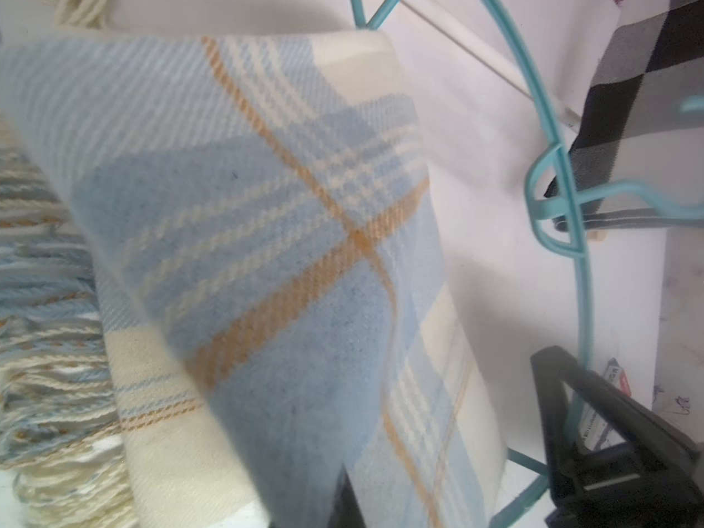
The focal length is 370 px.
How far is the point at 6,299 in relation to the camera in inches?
6.34

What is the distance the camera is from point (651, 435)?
206 mm

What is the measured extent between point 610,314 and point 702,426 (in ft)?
1.004

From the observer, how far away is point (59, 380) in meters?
0.172

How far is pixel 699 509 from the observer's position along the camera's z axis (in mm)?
186

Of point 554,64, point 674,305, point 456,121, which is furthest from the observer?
point 674,305

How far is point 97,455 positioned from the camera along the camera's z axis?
0.182 metres

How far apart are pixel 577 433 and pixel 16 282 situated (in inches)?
12.38

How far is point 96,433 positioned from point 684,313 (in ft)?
2.945

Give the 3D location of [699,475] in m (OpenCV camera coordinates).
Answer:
(0.167, 0.095, 0.197)

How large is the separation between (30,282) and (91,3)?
13.8 centimetres

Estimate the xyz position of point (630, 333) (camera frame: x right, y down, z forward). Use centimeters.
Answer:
(40.6, 9.5, 59.1)

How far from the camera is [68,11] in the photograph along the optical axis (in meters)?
0.176

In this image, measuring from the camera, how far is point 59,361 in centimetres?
17.2

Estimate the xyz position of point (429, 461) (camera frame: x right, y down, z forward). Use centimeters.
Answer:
(3.4, 8.4, 17.3)

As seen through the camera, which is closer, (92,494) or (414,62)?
(92,494)

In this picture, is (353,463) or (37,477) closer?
(353,463)

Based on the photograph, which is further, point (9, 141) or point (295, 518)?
point (9, 141)

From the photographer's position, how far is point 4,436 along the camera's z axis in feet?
0.525

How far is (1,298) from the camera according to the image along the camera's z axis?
0.160 m

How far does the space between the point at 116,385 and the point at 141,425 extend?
0.081 feet

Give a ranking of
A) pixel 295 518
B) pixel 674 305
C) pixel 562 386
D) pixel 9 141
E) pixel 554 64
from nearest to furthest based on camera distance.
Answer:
pixel 295 518
pixel 9 141
pixel 562 386
pixel 554 64
pixel 674 305

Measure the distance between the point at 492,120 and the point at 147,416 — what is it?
381 millimetres
